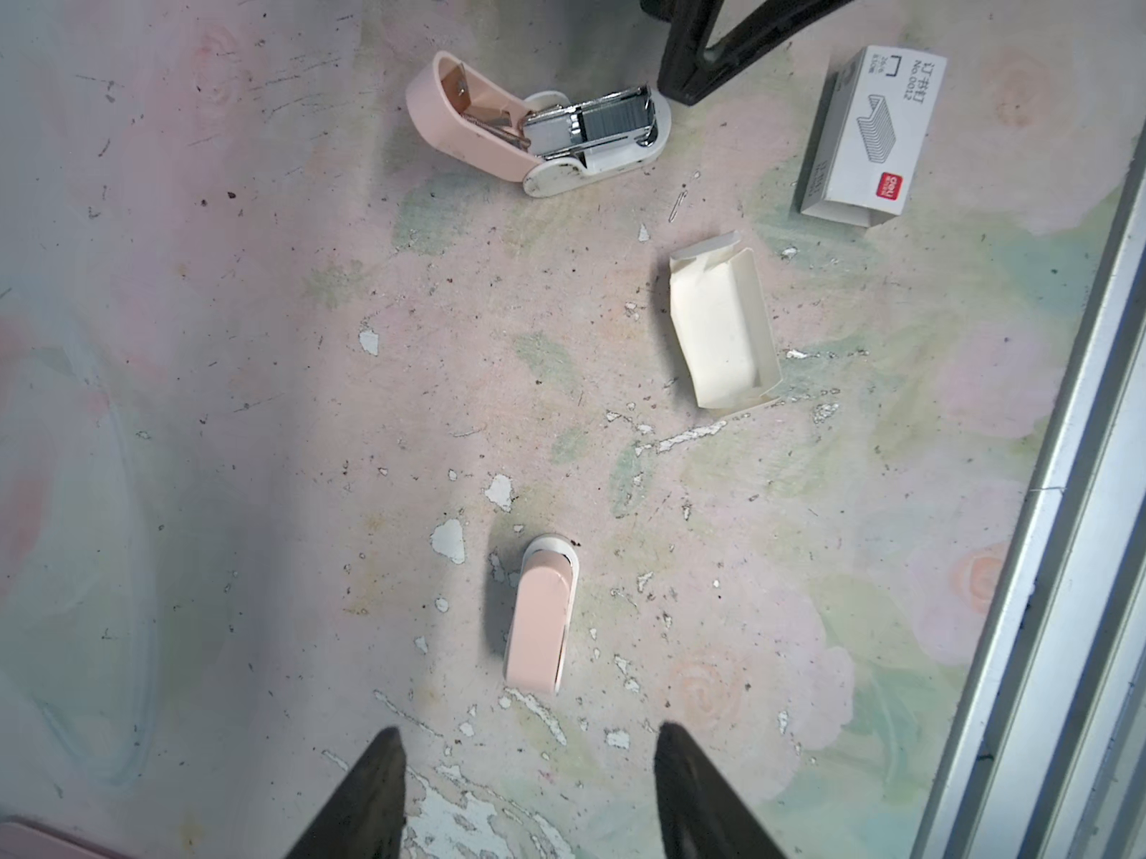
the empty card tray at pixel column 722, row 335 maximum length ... 70mm.
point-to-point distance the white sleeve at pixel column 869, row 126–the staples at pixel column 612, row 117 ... 99mm.
